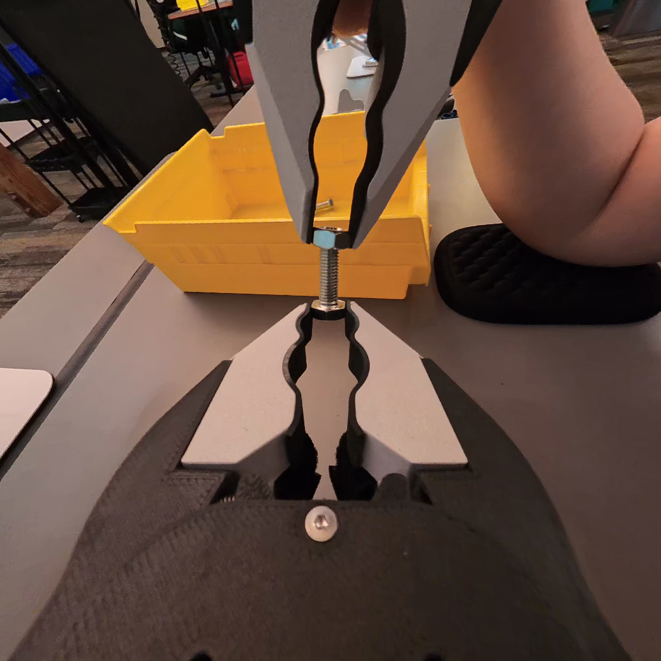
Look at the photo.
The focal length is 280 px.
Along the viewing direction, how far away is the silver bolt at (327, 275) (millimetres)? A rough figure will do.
127 millimetres
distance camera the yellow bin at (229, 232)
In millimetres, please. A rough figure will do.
236 millimetres
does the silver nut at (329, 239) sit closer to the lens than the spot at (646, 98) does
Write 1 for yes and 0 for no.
1
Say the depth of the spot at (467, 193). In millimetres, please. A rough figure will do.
374 millimetres
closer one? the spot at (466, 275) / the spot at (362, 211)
the spot at (362, 211)
